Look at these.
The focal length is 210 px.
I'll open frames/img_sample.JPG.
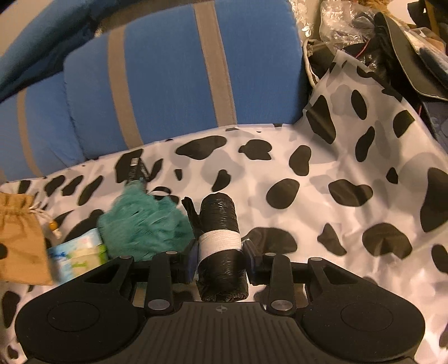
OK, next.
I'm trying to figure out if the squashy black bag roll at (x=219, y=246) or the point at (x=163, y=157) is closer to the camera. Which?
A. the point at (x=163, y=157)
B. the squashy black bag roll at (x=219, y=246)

B. the squashy black bag roll at (x=219, y=246)

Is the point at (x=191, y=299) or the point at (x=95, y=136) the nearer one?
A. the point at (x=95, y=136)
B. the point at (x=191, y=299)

B. the point at (x=191, y=299)

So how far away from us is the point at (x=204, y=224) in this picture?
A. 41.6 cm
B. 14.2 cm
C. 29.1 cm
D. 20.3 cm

B. 14.2 cm

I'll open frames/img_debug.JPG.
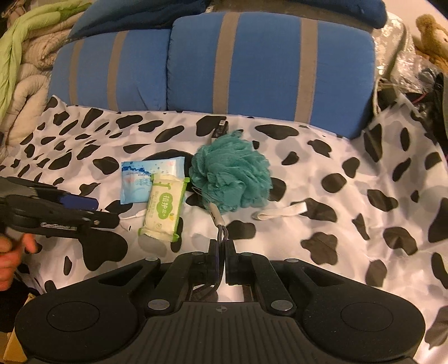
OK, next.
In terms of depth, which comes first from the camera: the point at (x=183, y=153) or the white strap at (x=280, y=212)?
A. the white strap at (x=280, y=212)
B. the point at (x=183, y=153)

A. the white strap at (x=280, y=212)

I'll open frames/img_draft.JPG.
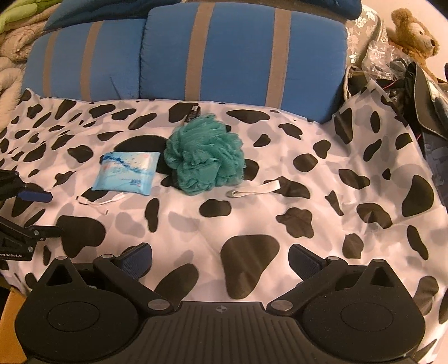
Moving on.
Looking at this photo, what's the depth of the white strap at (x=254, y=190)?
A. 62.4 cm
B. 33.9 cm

B. 33.9 cm

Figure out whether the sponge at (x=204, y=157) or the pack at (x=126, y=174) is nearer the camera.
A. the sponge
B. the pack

A. the sponge

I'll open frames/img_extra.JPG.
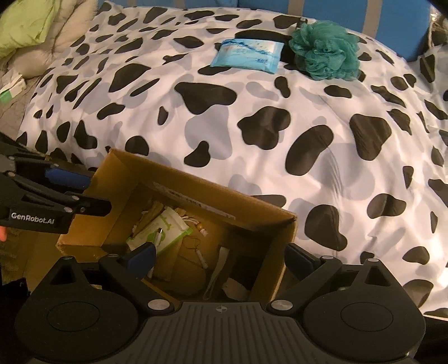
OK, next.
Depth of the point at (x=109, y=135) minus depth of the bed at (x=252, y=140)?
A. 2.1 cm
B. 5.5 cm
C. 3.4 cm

B. 5.5 cm

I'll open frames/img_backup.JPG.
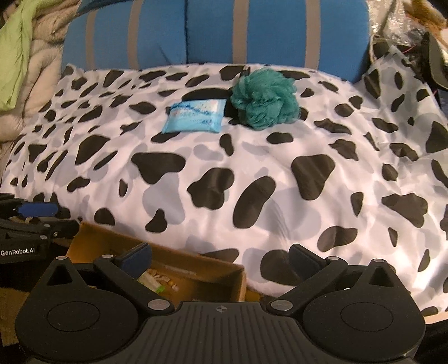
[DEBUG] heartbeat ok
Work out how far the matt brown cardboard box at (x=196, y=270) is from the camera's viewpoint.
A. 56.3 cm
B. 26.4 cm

B. 26.4 cm

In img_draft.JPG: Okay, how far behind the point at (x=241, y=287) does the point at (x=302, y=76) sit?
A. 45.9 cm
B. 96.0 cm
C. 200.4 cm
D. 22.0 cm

D. 22.0 cm

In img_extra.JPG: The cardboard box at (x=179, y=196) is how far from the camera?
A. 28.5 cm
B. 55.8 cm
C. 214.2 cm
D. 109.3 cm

A. 28.5 cm

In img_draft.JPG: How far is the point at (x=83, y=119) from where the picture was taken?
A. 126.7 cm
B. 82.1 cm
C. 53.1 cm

C. 53.1 cm

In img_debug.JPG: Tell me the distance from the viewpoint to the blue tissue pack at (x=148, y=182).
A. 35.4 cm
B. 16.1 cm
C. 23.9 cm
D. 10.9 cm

A. 35.4 cm

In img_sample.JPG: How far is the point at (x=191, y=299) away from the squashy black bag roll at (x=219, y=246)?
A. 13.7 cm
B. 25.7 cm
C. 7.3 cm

A. 13.7 cm

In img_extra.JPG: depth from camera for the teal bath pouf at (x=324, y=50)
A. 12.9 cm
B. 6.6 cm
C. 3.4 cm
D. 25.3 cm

D. 25.3 cm

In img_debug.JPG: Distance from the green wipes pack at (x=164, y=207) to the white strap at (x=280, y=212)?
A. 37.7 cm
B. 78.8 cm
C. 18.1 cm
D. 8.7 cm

C. 18.1 cm

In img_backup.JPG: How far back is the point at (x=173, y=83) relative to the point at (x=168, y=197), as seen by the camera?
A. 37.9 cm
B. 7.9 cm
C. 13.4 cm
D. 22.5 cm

D. 22.5 cm

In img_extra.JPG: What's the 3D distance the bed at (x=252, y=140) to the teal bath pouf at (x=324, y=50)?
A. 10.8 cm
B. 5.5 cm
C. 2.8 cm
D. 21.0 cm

D. 21.0 cm

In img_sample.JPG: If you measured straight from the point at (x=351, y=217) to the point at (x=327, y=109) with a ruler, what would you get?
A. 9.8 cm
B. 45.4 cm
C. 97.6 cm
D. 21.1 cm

D. 21.1 cm

